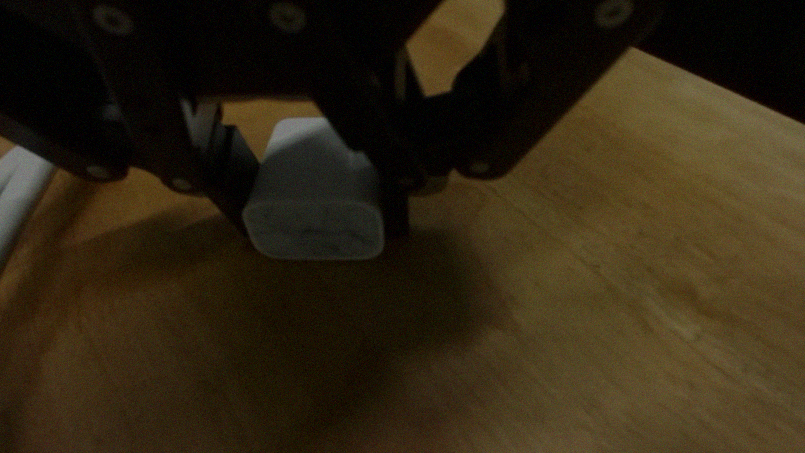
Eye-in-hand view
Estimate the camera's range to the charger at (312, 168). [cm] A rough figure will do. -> About 14 centimeters
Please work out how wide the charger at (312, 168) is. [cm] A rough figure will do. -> About 4 centimeters
